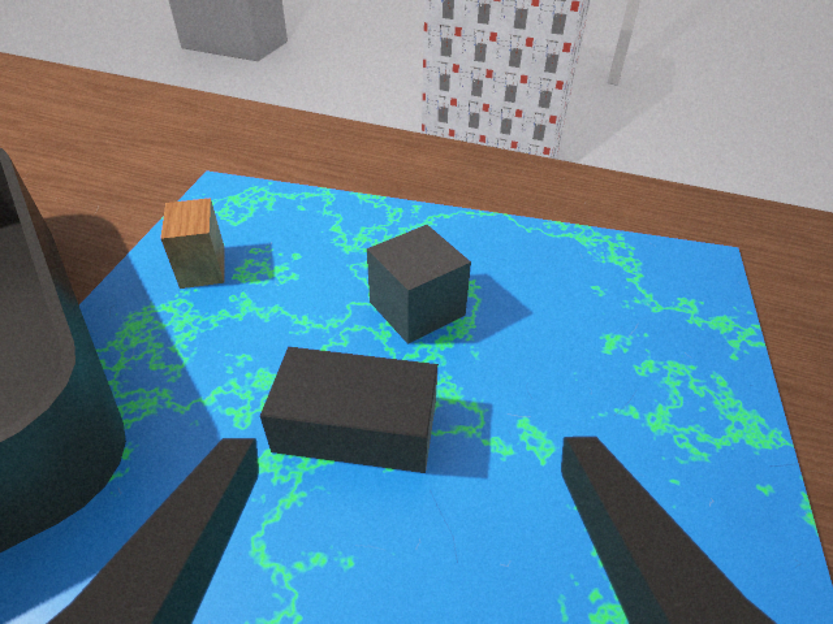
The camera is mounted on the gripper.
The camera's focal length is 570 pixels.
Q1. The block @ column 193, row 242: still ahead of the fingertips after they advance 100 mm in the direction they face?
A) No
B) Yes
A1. B

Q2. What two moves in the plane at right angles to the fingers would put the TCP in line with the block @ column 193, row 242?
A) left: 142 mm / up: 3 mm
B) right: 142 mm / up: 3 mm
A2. A

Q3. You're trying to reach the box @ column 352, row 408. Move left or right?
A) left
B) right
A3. A

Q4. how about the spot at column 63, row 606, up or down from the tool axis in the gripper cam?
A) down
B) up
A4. A

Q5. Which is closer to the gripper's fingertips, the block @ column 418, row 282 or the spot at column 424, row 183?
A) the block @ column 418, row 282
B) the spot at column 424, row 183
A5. A

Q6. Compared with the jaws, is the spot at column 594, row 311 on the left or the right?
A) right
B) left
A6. A

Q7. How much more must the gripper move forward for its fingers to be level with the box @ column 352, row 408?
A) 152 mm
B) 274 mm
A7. A

